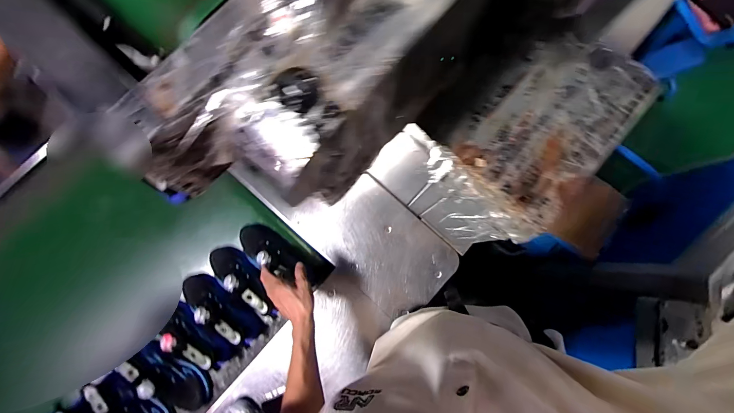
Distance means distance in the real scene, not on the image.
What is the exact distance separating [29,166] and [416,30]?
109.6cm

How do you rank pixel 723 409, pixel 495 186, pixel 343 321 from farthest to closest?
pixel 343 321 > pixel 495 186 > pixel 723 409

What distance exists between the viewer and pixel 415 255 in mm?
834

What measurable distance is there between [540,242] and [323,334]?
1003 mm

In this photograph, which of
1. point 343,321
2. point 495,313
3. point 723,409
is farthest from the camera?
point 343,321

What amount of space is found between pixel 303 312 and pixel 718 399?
510mm

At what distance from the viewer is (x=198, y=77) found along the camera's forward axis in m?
0.21

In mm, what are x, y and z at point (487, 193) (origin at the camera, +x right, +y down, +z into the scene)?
(172, -18, 456)

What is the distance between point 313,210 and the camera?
0.82 metres

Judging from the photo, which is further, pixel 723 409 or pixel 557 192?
pixel 557 192

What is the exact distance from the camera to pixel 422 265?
830 millimetres

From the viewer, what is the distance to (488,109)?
0.46 metres

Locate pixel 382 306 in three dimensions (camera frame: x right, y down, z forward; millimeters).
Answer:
(39, 255, 811)

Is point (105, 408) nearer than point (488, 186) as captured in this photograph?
No

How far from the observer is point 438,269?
32.61 inches

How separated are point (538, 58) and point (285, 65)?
43.3 cm

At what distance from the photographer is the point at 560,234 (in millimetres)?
1261

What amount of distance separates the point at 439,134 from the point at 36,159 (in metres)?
1.06

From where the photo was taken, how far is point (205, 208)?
853 millimetres

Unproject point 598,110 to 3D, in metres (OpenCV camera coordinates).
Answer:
(0.341, -0.141, 0.469)

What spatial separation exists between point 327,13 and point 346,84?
0.148 ft

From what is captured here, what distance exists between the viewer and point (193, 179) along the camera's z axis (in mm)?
265

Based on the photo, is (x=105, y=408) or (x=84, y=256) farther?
(x=84, y=256)
